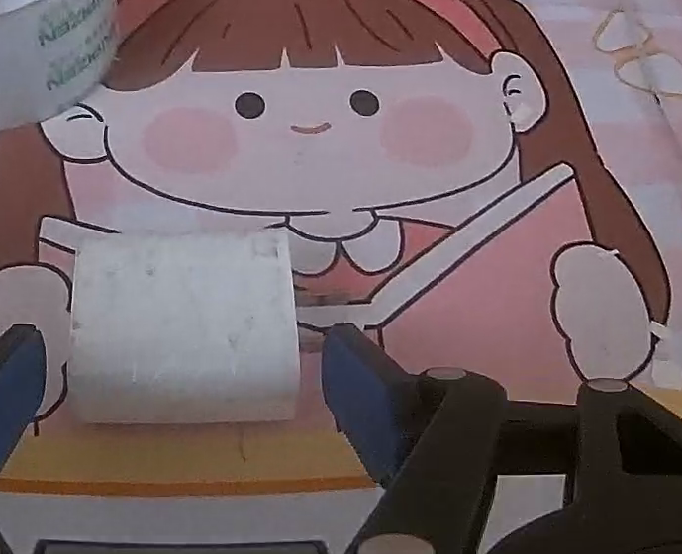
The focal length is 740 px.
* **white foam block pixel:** x=183, y=326
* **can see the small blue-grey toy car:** No
